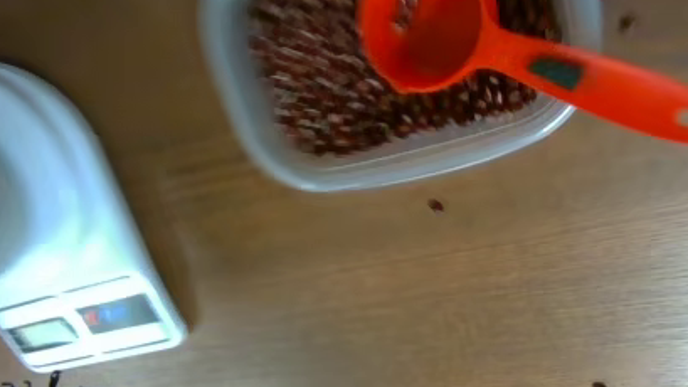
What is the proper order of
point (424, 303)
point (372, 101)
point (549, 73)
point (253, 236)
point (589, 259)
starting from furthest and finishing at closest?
1. point (253, 236)
2. point (424, 303)
3. point (589, 259)
4. point (372, 101)
5. point (549, 73)

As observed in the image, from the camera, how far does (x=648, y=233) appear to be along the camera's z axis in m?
0.28

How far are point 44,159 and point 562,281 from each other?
0.32 metres

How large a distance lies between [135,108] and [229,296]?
139 millimetres

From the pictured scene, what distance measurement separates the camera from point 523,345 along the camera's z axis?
12.77 inches

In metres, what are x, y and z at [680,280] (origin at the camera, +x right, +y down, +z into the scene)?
(0.185, 0.047, 0.286)

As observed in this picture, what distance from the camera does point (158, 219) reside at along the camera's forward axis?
380 mm

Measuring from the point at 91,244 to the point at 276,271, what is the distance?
12.5 cm

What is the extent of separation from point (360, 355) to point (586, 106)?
0.752ft

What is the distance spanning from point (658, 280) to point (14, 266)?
1.325 feet

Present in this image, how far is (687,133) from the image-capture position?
18.5 cm

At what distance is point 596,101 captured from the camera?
0.20m

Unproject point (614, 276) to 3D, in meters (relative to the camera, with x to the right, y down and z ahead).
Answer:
(0.153, 0.047, 0.296)

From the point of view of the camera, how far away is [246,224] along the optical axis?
0.36 metres

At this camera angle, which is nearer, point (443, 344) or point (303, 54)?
point (303, 54)

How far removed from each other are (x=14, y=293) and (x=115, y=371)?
3.70 inches

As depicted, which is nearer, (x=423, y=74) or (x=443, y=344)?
(x=423, y=74)

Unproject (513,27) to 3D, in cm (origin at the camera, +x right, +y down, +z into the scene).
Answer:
(7.3, -7.1, 23.3)

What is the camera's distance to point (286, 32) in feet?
0.86

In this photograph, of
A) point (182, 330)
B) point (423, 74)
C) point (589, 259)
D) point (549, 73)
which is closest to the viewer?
point (549, 73)

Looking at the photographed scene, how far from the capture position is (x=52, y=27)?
0.36m

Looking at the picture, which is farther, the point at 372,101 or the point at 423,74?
the point at 372,101

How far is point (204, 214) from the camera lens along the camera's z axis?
0.37 metres
